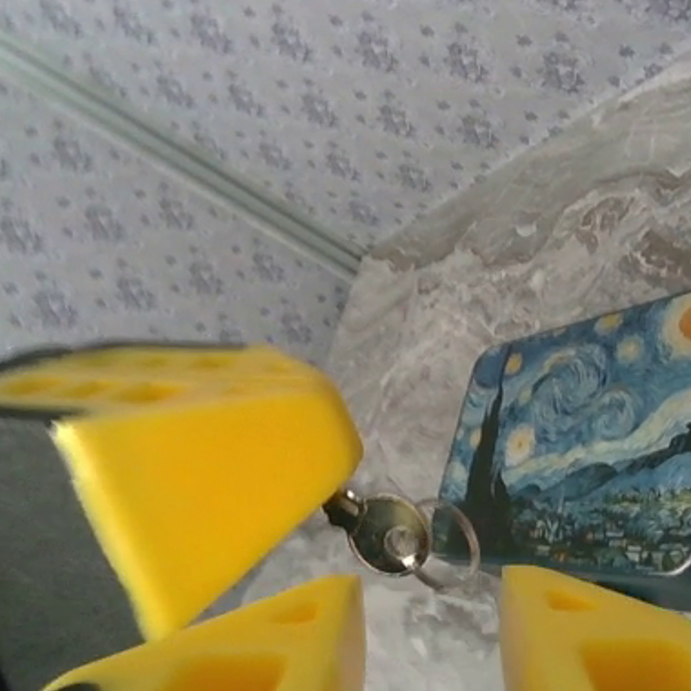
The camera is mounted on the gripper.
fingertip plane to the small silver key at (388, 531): 0.019m.
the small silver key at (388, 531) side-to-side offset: 0.007m to the left.
